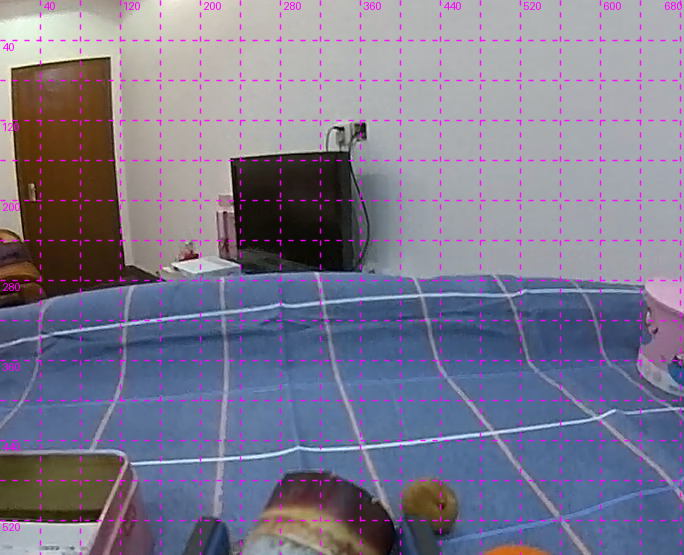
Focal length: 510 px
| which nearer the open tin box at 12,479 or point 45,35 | the open tin box at 12,479 |
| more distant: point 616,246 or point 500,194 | point 500,194 |
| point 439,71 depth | 4.8 feet |
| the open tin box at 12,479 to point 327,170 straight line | 5.2 feet |
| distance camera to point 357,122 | 5.8 feet |
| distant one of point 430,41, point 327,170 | point 327,170 |
